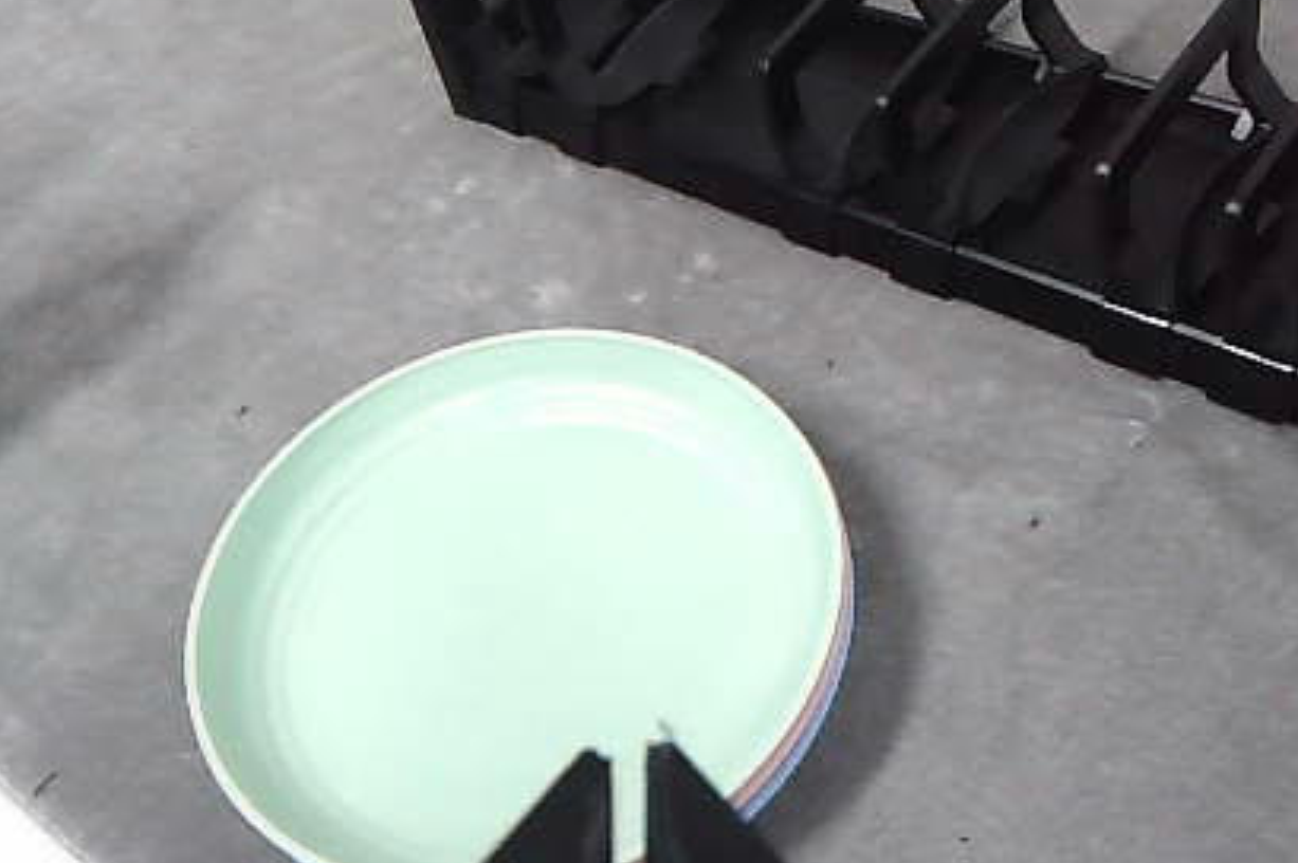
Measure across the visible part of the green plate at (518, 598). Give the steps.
Physical size ≈ 20.3 cm
Edge pixels: (184, 661), (852, 580)
Size in the image = sqrt((852 - 184)^2 + (661 - 580)^2) = 673 px
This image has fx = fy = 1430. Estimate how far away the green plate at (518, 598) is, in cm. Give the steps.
Distance from the camera = focal length * physical size / size in the image = 1430 * 20.3 / 673 = 43.1 cm
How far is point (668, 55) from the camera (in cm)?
60.2
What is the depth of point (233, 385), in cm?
56.7
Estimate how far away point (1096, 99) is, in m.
0.54
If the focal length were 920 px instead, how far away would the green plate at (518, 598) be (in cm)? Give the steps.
Distance from the camera = focal length * physical size / size in the image = 920 * 20.3 / 673 = 27.8 cm
